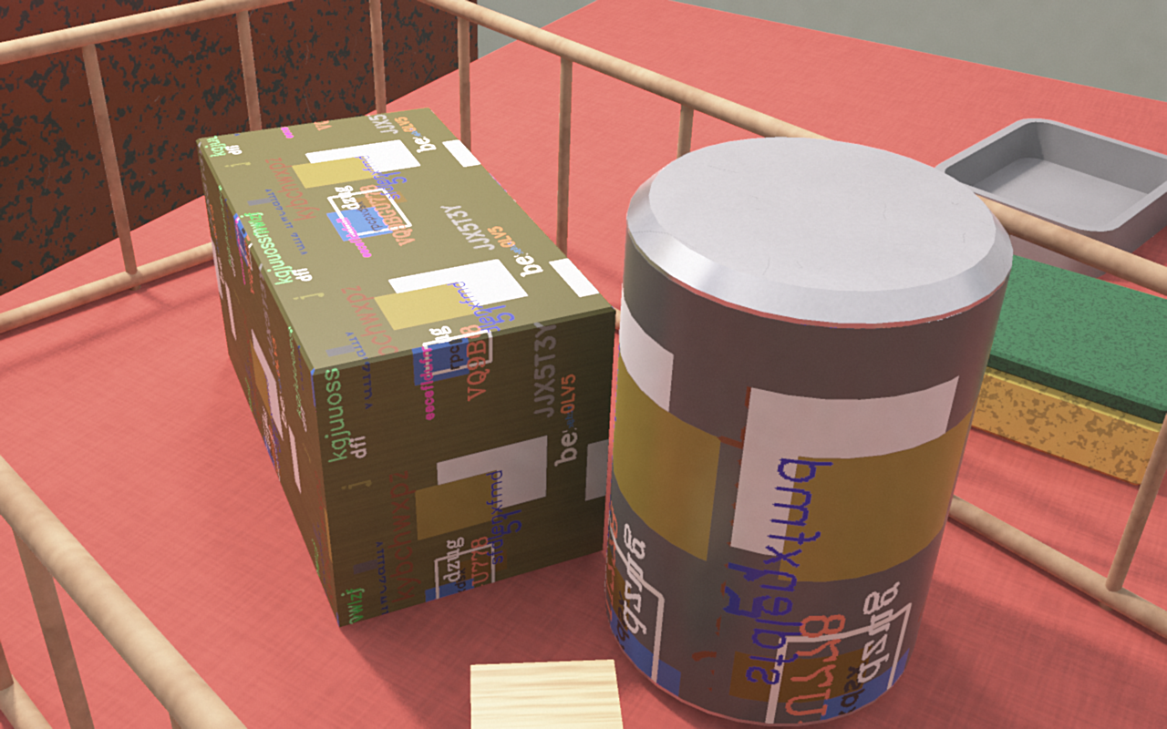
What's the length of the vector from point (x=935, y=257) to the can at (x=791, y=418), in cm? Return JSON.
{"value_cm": 3.9}
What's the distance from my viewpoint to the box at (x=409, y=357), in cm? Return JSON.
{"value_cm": 25.8}
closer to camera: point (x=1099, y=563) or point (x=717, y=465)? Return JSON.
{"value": "point (x=717, y=465)"}
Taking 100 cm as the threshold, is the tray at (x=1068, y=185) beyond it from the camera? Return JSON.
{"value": false}
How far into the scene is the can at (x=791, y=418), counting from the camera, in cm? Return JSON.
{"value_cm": 22.1}
